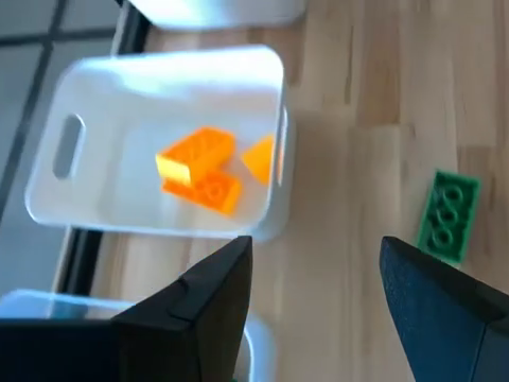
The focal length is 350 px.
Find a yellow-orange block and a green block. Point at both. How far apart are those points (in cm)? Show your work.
Yellow-orange block: pixel (197, 154), depth ≈ 27.9 cm
Green block: pixel (448, 221), depth ≈ 24.9 cm
Difference in the image plane ≈ 19.7 cm
Depth difference = 27.9 - 24.9 = 3.0 cm
Straight-line distance = sqrt(difference in the image plane^2 + depth difference^2) = sqrt(19.7^2 + 3.0^2) = 19.9 cm
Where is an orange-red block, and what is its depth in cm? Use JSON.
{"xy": [257, 158], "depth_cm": 27.8}
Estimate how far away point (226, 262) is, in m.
0.083
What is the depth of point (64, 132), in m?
0.293
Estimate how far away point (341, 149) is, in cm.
30.2
